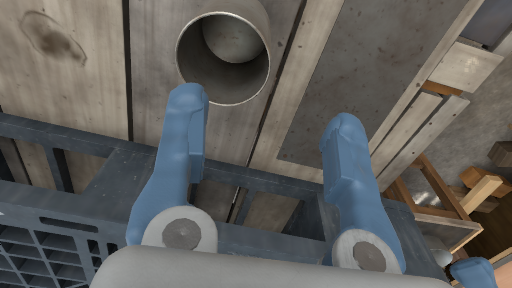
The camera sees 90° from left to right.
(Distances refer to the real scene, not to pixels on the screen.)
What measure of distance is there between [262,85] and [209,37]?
0.127 m

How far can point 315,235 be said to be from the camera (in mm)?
427

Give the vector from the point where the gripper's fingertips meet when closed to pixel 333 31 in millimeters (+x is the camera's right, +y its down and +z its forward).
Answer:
(88, -123, 188)

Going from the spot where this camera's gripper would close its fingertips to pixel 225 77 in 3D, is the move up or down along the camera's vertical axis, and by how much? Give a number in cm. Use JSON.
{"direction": "up", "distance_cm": 6.7}

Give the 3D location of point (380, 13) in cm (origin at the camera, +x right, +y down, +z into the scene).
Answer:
(14.3, -15.0, 29.6)

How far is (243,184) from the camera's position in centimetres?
45.8

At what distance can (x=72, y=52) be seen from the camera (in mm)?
342

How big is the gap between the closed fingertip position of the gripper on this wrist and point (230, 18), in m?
0.233

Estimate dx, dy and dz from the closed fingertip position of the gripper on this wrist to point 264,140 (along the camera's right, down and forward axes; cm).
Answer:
(0.8, 0.6, 30.0)

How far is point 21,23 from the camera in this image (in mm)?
322

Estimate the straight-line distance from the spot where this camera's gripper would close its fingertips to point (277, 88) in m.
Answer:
0.252

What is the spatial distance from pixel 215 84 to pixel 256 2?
0.099 m

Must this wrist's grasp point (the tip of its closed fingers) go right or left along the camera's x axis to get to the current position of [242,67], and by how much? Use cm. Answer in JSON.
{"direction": "left", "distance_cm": 2.3}

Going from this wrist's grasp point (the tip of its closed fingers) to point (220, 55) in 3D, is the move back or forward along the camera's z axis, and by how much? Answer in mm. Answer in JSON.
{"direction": "forward", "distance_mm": 213}

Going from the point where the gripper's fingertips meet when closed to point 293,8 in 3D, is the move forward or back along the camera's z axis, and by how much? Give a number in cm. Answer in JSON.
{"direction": "forward", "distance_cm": 17.8}

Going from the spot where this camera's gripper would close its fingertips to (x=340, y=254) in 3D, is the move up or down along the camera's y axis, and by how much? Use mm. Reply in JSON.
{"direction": "down", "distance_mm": 41}

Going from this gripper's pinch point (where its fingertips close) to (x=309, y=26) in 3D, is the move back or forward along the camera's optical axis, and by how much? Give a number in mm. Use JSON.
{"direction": "forward", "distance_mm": 189}

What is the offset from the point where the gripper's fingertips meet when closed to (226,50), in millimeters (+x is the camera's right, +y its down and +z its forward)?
(-43, -108, 209)

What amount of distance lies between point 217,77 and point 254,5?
0.278 feet

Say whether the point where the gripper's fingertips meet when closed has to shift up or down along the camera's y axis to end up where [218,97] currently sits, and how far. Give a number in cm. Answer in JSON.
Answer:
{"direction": "up", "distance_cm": 3.6}
